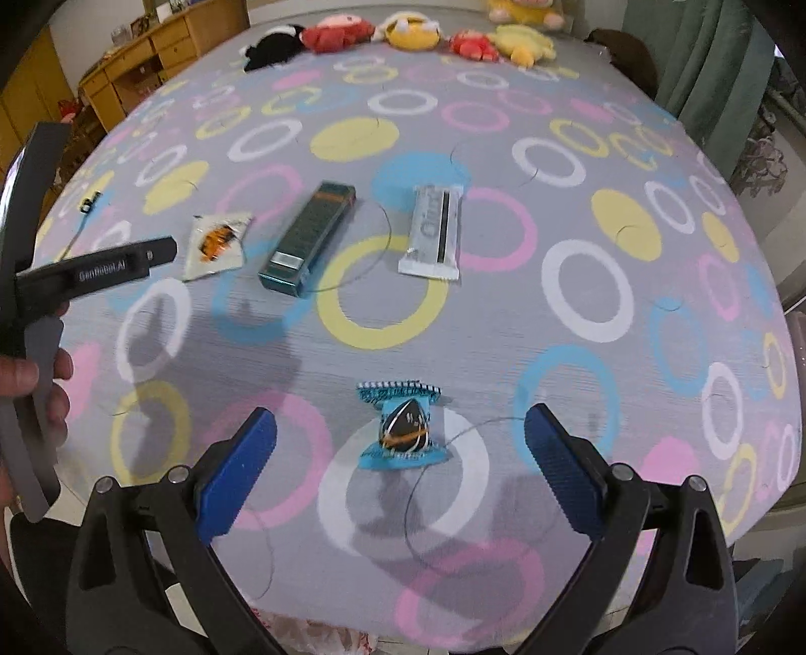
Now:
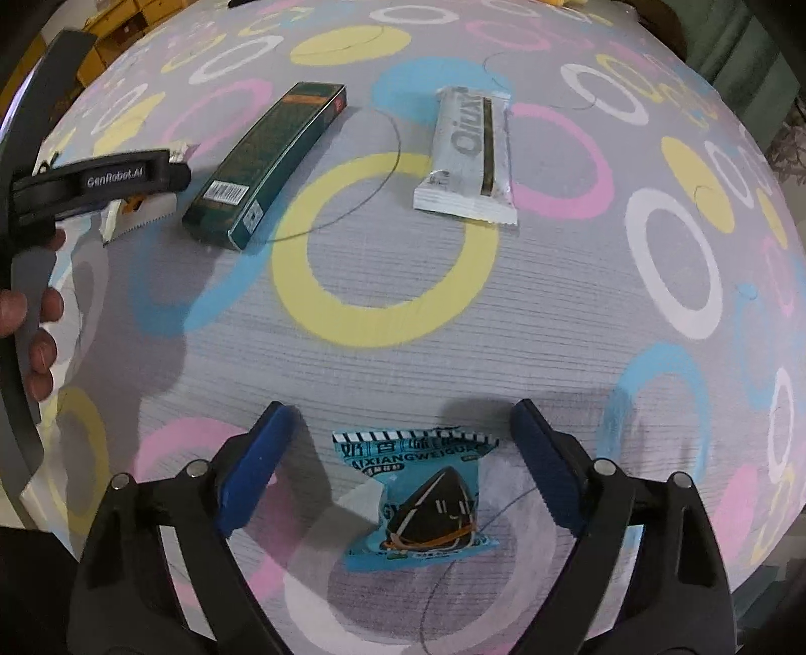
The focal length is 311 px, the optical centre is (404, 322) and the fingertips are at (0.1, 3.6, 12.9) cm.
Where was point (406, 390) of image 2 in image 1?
[395, 370]
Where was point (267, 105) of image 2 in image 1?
[302, 195]
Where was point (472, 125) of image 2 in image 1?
[434, 215]
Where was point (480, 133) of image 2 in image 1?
[439, 221]
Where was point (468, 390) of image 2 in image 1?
[428, 371]
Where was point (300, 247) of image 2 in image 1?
[334, 295]
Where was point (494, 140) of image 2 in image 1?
[447, 225]
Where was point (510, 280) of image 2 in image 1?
[453, 311]
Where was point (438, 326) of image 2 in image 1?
[412, 337]
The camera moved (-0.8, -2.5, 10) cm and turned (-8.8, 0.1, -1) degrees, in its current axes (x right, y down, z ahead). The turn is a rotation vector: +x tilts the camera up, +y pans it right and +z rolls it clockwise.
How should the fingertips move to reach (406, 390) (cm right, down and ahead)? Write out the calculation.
Match in image 1: (395, 370)
Lens distortion: small
Without the rotation = (395, 370) rotated by (8.8, -0.1, 1) degrees = (394, 322)
Disparity in y = 322 - 390 = -68 px
Pixels from centre = 322 - 322 = 0 px
Depth = (focal length * move down - pixels from centre * move ahead) / disparity = (311 * (-2.5) - 0 * 10) / (-68) = (-777.5 - 0) / (-68) = -777.5 / (-68) = 11.4 cm
Right of the camera = (x - centre x) * depth / focal length = (406 - 404) * 11.4 / 311 = 0.1 cm
Down from the camera = (y - centre y) * depth / focal length = (390 - 322) * 11.4 / 311 = 2.5 cm
Offset = (right, down, depth) - fingertips = (0.1, 2.5, 11.4) - (0.1, 3.6, 12.9) = (0.0, -1.1, -1.5) cm
Is that point where the fingertips would close? maybe
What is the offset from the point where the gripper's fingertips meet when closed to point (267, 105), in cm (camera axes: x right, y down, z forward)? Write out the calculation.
Match in image 1: (302, 195)
Lens distortion: too large to triangulate
Depth by eye ≈ 16.2 cm
Right of the camera ≈ -9.6 cm
Down from the camera ≈ -15.2 cm
Offset = (right, down, depth) - fingertips = (-9.6, -15.2, 16.2) - (0.1, 3.6, 12.9) = (-9.7, -18.8, 3.3) cm
Is that point where the fingertips would close? no
